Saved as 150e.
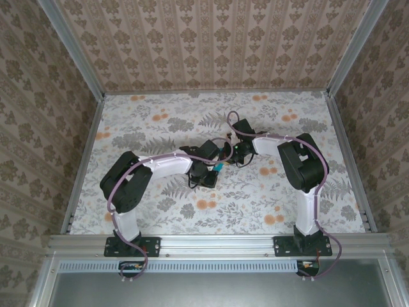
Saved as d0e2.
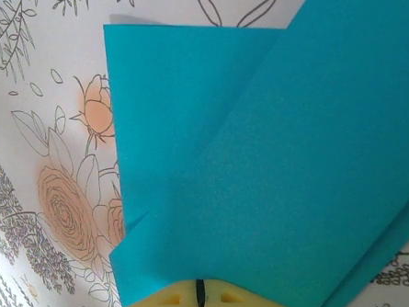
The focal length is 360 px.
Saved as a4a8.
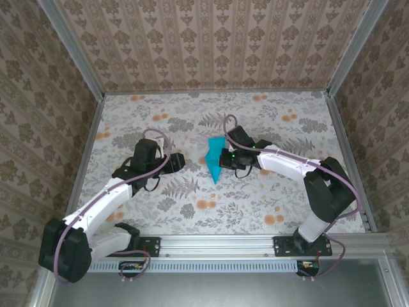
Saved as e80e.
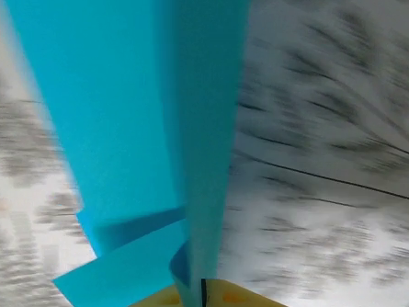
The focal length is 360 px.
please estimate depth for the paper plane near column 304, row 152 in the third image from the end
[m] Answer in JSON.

{"estimate_m": 0.061}

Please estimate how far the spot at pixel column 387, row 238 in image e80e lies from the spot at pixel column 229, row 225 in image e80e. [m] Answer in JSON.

{"estimate_m": 0.055}

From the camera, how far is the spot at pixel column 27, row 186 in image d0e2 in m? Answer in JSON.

{"estimate_m": 0.150}

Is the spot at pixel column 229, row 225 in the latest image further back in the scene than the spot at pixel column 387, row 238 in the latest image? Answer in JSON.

{"estimate": true}

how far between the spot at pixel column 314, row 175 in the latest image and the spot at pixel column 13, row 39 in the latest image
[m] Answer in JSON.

{"estimate_m": 0.156}

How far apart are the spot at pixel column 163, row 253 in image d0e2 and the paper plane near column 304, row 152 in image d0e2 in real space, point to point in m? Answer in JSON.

{"estimate_m": 0.050}

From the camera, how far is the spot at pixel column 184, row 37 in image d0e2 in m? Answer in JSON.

{"estimate_m": 0.071}

